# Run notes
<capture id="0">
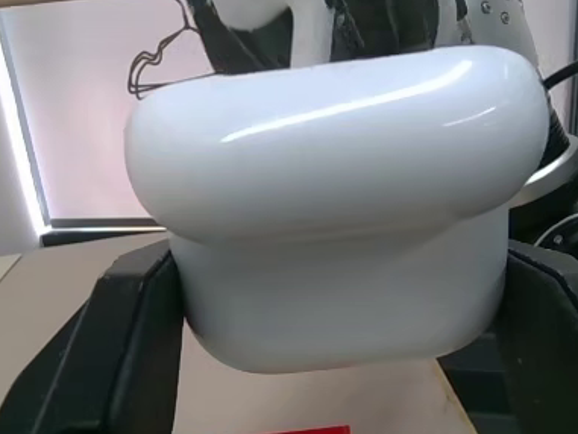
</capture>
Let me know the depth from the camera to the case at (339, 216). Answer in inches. about 3.0 inches
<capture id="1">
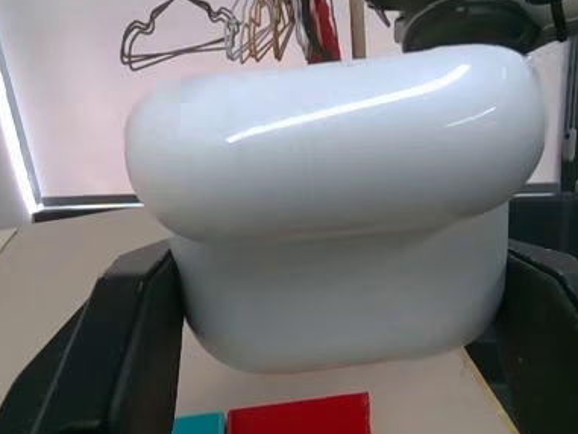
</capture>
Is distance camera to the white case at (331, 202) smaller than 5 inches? yes
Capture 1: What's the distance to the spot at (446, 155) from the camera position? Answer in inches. about 2.8 inches
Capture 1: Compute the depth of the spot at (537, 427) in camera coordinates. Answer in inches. about 3.1 inches
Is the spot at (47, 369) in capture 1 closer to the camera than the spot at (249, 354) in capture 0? yes
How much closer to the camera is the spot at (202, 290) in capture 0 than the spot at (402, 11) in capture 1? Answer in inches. 9.0 inches
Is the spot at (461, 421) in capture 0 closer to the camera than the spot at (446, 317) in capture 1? no
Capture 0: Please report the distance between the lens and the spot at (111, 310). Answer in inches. about 3.0 inches
